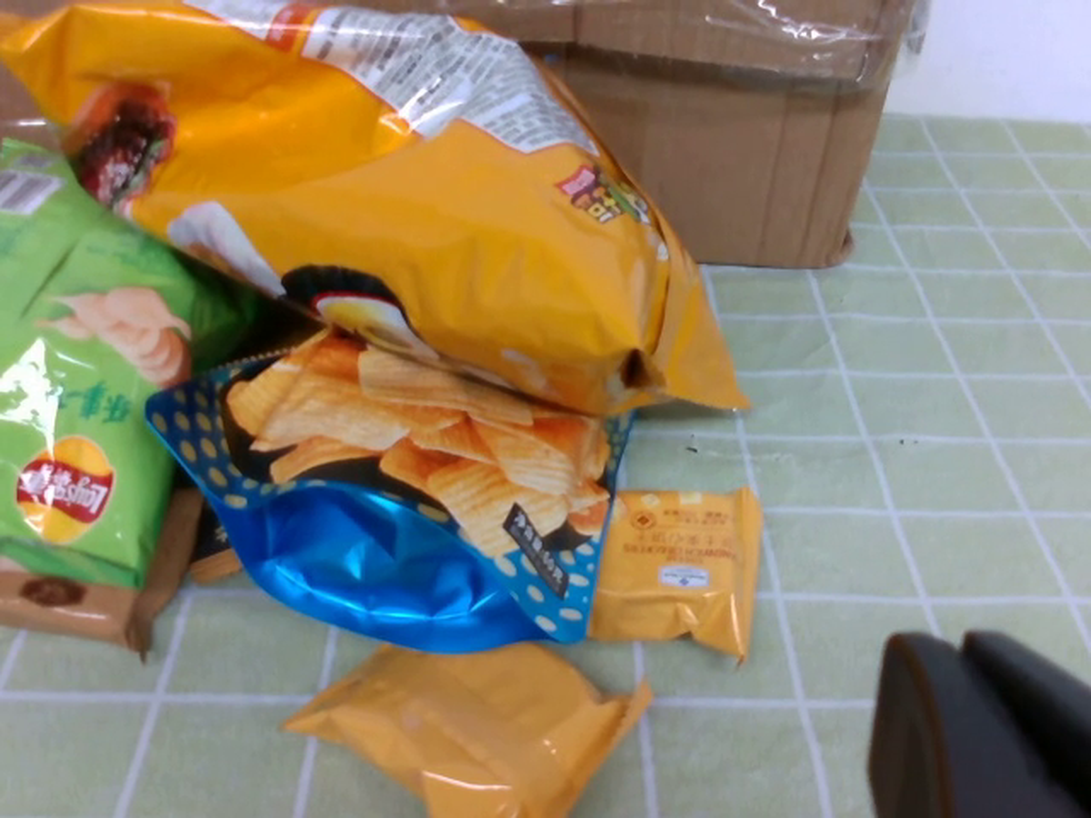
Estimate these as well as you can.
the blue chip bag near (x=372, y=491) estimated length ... 12.8 cm
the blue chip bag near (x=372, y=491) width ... 8.1 cm
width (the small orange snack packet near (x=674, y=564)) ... 4.9 cm
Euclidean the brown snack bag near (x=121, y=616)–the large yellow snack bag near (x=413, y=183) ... 15.4 cm
